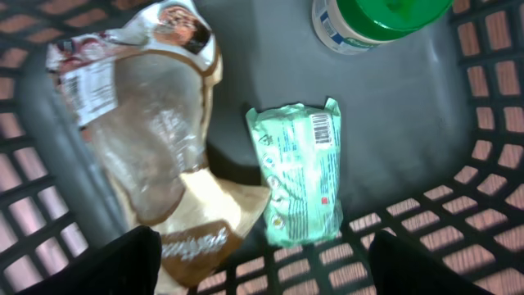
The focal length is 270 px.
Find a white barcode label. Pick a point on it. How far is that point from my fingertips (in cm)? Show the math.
Where the fingertips would meet: pixel (260, 242), depth ≈ 9.5 cm
White barcode label: pixel (321, 119), depth ≈ 21.6 cm
Forward = object depth - fingertip depth = 21.6 - 9.5 = 12.1 cm
Right of the fingertips ≈ 4.8 cm
Down from the fingertips ≈ -5.7 cm
Distance = sqrt(forward^2 + right^2 + down^2) = sqrt(12.1^2 + 4.8^2 + (-5.7)^2) = 14.2 cm
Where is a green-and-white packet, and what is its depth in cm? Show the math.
Pixel: (295, 130)
Edges: (291, 105), (310, 241)
Size in the image = sqrt((310 - 291)^2 + (241 - 105)^2) = 137 px
Physical size ≈ 11.5 cm
Depth = focal length * physical size / size in the image = 270 * 11.5 / 137 = 22.7 cm
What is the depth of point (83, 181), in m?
0.234
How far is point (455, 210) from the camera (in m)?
0.205
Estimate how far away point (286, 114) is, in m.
0.222
